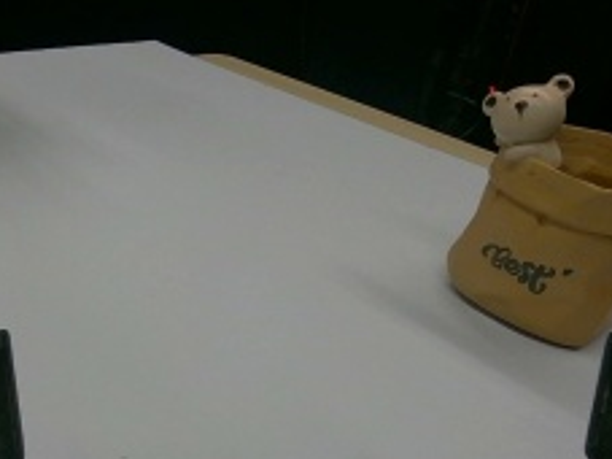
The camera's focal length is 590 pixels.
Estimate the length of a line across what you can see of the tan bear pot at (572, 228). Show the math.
True span ≈ 9.9 cm
Edge pixels: (490, 315), (598, 131)
Span in the image = √((598 − 490)² + (315 − 131)²) = 213 px
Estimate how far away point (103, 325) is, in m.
0.255
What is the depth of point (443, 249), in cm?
33.3
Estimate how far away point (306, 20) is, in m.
1.592
